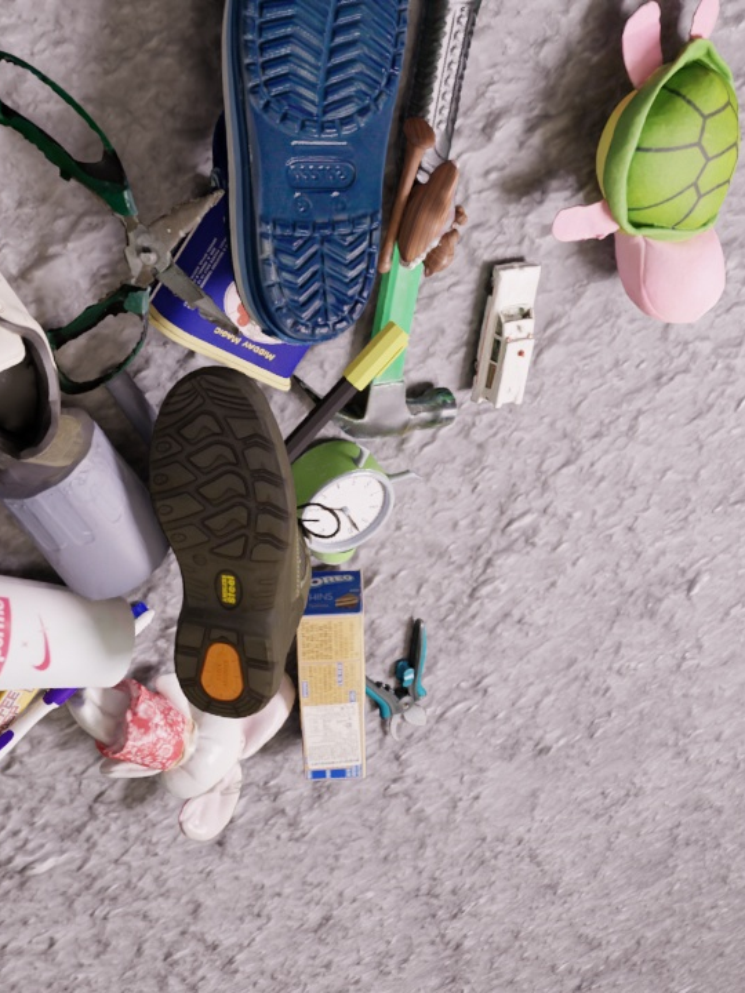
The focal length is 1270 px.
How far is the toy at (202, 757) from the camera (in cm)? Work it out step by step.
Edge pixels: (68, 706), (291, 706)
Actual span parallel to the image plane ≈ 17.8 cm
Span in the image = 291 - 68 = 223 px
Distance from the camera = focal length · actual span / span in the image = 1270 · 17.8 / 223 = 101.4 cm
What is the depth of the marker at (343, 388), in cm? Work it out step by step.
Edge pixels: (401, 329), (286, 450)
Actual span parallel to the image plane ≈ 11.6 cm
Span in the image = √((401 - 286)² + (450 - 329)²) = 167 px
Distance from the camera = focal length · actual span / span in the image = 1270 · 11.6 / 167 = 88.2 cm
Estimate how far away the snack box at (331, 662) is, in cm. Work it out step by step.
Edge pixels: (327, 569), (335, 778)
Actual span parallel to the image plane ≈ 17.6 cm
Span in the image = √((335 - 327)² + (778 - 569)²) = 209 px
Distance from the camera = focal length · actual span / span in the image = 1270 · 17.6 / 209 = 106.9 cm
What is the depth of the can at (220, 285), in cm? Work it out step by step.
Edge pixels: (157, 287), (300, 361)
Actual span parallel to the image plane ≈ 10.3 cm
Span in the image = √((300 - 157)² + (361 - 287)²) = 161 px
Distance from the camera = focal length · actual span / span in the image = 1270 · 10.3 / 161 = 81.2 cm
